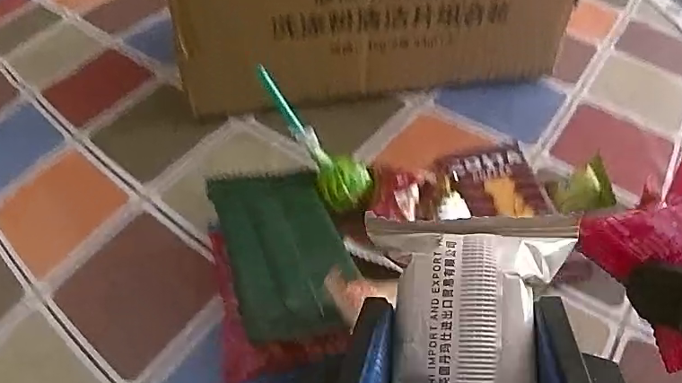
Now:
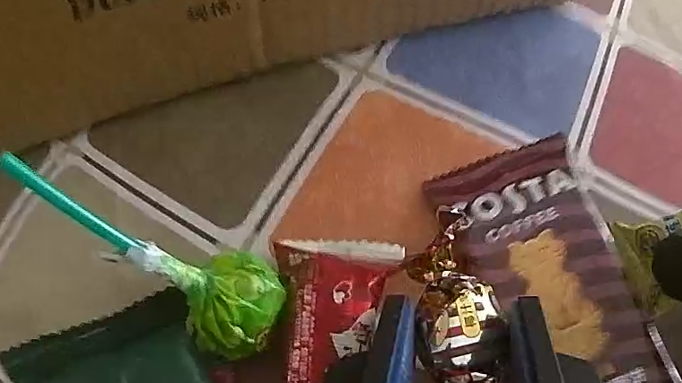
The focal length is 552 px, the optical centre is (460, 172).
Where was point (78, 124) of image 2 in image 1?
[253, 104]
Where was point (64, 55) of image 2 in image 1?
[259, 58]
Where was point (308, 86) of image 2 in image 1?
[386, 107]
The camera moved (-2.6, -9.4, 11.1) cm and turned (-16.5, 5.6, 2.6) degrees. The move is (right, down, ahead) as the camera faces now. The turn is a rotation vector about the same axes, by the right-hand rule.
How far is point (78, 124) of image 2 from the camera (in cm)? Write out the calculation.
Same point in image 1: (253, 104)
Lens distortion: too large to triangulate
Depth by eye ≈ 14.4 cm
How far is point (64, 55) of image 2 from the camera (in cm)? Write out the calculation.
Same point in image 1: (259, 58)
Lens distortion: too large to triangulate
Depth by eye ≈ 11.9 cm
